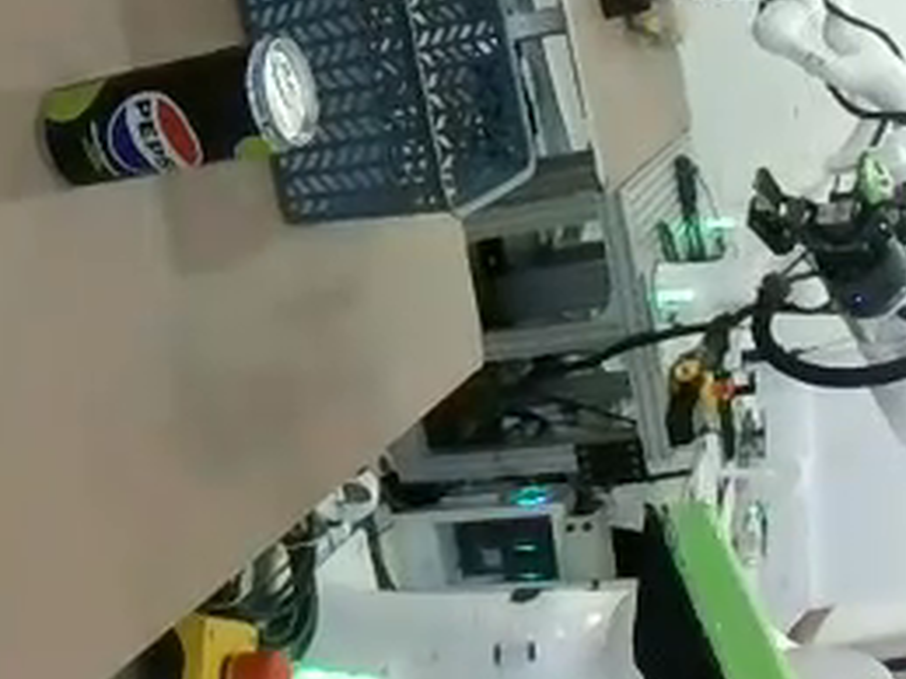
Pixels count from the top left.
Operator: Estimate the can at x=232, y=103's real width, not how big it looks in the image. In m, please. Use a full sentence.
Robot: Edge to edge, the can at x=232, y=103 spans 0.053 metres.
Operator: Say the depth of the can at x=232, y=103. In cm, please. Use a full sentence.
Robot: The camera sees the can at x=232, y=103 at a depth of 60.6 centimetres.
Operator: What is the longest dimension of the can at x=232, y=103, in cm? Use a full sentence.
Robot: The physical length of the can at x=232, y=103 comes to roughly 15.0 centimetres.
